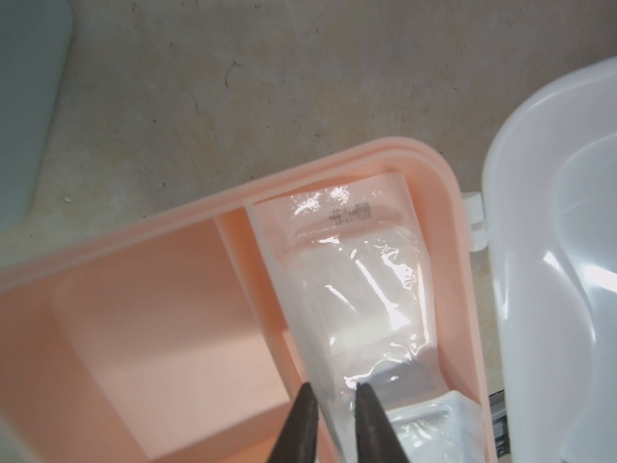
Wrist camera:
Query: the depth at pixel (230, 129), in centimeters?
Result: About 19.3 cm
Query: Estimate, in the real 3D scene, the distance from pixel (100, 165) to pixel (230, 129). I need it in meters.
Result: About 0.087 m
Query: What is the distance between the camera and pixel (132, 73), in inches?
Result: About 7.1 in
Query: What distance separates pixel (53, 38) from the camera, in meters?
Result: About 0.169 m
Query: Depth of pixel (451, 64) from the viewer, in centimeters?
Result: About 20.6 cm
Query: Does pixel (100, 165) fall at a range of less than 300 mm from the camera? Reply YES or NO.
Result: YES
